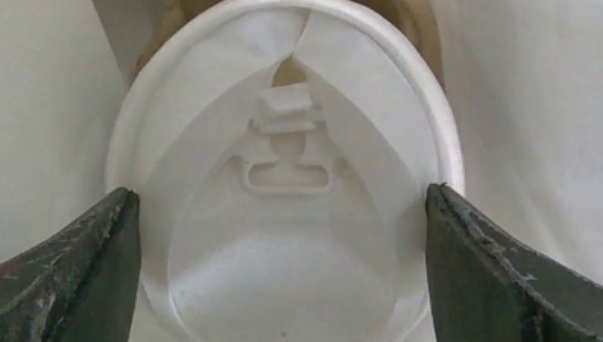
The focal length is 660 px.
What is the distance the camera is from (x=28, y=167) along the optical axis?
248 millimetres

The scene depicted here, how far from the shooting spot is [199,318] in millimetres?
157

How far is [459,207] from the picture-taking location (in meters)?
0.131

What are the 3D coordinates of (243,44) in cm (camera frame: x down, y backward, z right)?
(-2.6, -13.4, -1.2)

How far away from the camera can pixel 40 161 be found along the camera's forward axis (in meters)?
0.248

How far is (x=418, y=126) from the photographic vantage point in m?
0.140

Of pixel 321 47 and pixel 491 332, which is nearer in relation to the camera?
pixel 491 332

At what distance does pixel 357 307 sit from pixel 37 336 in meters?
0.085

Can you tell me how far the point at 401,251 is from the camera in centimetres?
14.7

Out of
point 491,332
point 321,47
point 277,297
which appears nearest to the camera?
point 491,332

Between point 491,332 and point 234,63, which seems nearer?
point 491,332

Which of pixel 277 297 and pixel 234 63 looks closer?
pixel 234 63

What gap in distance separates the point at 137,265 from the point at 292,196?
0.036 meters

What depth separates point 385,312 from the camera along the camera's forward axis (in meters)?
0.155

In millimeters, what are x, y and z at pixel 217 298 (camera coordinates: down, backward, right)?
(29, -155, -19)

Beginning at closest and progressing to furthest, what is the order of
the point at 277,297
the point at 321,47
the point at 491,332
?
the point at 491,332, the point at 321,47, the point at 277,297

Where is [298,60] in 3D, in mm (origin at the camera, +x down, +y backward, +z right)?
(-23, -134, -1)

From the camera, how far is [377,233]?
0.148 metres

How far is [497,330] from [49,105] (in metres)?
0.192

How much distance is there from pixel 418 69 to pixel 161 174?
5.9 centimetres

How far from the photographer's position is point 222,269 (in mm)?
153

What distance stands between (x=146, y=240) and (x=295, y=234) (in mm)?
33

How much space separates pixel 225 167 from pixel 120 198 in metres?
0.023
